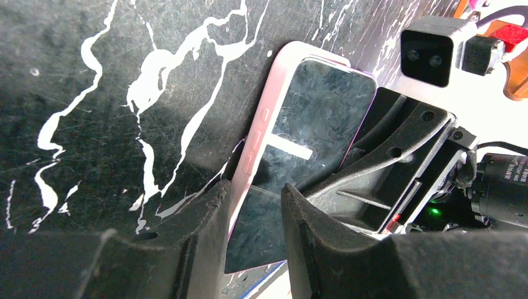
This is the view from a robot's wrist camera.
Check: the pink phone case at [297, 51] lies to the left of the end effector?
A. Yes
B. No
B
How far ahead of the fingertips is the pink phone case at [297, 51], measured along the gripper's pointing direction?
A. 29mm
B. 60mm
A
